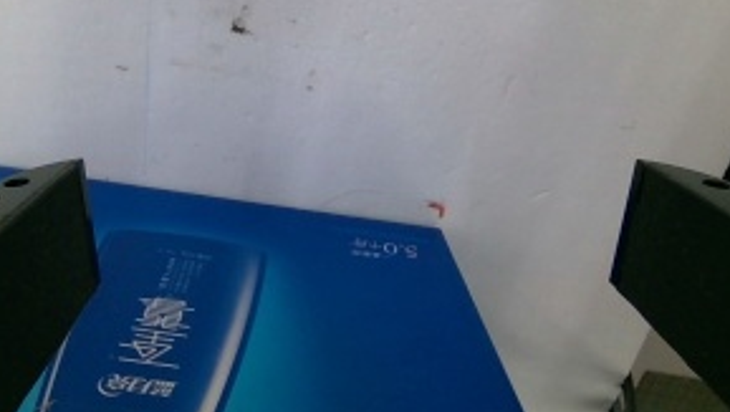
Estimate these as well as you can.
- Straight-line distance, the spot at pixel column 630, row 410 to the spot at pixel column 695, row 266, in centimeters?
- about 33.5 centimeters
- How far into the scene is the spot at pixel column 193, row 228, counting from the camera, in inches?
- about 9.5 inches
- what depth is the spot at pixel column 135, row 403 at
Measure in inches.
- about 5.9 inches
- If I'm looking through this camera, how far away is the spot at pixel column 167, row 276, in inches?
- about 8.1 inches
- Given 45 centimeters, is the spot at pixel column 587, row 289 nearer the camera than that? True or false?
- true
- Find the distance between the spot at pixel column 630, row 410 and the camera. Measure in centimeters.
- about 37.7 centimeters
